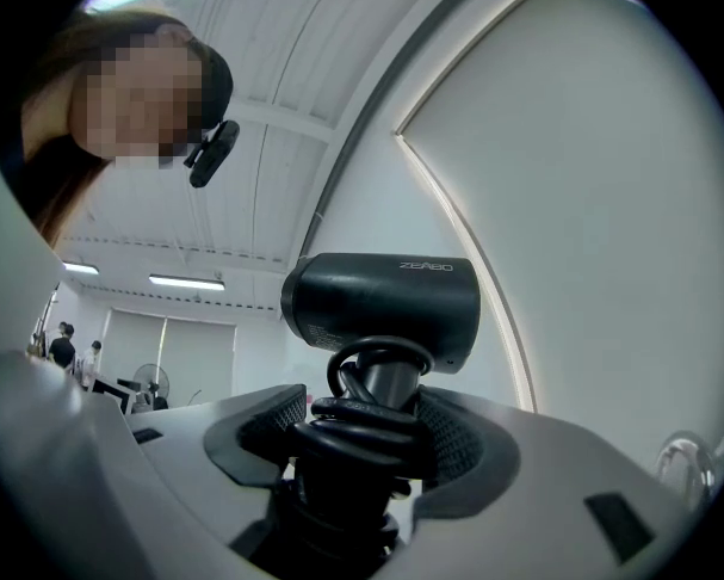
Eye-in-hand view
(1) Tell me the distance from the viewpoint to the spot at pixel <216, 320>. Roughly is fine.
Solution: 14 ft
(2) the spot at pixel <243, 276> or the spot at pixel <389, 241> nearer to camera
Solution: the spot at pixel <389, 241>
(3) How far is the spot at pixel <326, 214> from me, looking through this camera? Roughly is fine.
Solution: 7 ft
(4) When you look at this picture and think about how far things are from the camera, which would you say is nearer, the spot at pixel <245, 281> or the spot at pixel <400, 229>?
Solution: the spot at pixel <400, 229>
